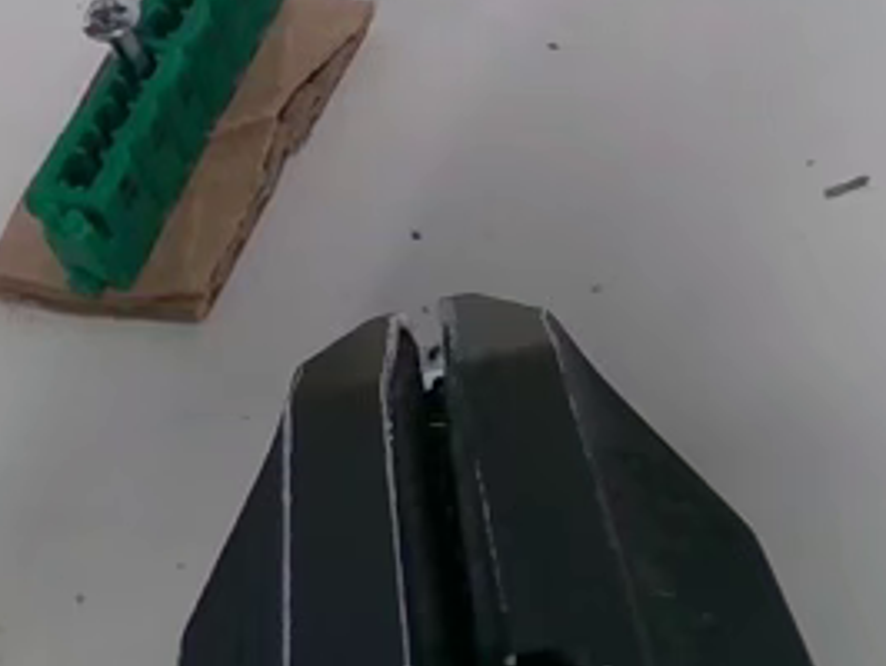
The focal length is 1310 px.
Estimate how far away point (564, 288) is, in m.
0.129
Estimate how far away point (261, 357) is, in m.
0.129
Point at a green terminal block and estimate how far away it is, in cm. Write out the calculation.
Location: (121, 161)
Edges: (107, 65), (214, 126)
Apparent size = √((214 - 107)² + (126 - 65)²) = 123 px
True size ≈ 1.3 cm
Depth = focal length × true size / apparent size = 1310 × 1.3 / 123 = 13.8 cm
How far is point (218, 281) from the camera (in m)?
0.133
